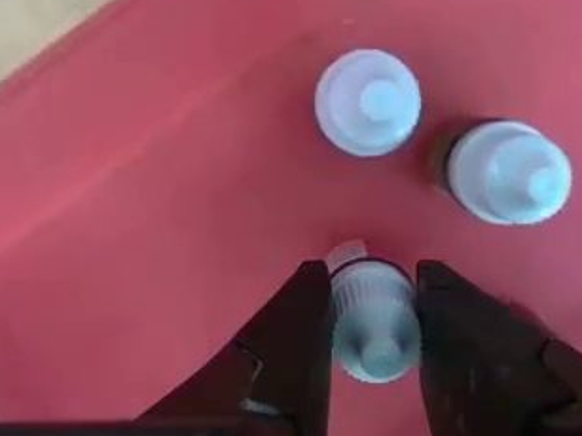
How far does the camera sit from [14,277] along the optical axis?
0.14m

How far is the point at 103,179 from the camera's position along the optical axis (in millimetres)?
139

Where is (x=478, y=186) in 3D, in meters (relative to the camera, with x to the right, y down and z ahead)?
(0.031, -0.005, 0.100)

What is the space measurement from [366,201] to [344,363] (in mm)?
49

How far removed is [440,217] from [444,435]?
0.203 feet

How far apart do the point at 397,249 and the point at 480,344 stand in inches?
2.69

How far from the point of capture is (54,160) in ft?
0.45

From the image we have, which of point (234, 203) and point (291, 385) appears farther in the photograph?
point (234, 203)

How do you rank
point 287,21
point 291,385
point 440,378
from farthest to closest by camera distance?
point 287,21, point 440,378, point 291,385

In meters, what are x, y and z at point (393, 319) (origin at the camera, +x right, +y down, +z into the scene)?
(0.016, 0.016, 0.097)

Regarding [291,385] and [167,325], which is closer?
[291,385]

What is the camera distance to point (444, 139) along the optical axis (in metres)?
0.14

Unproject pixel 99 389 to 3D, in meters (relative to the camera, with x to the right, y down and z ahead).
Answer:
(-0.044, 0.040, 0.148)

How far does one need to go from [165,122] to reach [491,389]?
3.67 inches

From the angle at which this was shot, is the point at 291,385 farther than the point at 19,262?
No

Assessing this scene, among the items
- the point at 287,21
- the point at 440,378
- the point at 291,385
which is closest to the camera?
the point at 291,385

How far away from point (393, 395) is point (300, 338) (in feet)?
0.26

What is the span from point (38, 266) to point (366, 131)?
8.7 centimetres

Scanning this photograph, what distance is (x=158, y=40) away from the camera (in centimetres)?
13.4

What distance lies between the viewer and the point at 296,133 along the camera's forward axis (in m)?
0.14

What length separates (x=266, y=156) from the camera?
0.14m

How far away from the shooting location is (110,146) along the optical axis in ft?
0.45

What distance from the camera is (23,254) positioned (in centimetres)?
14.2
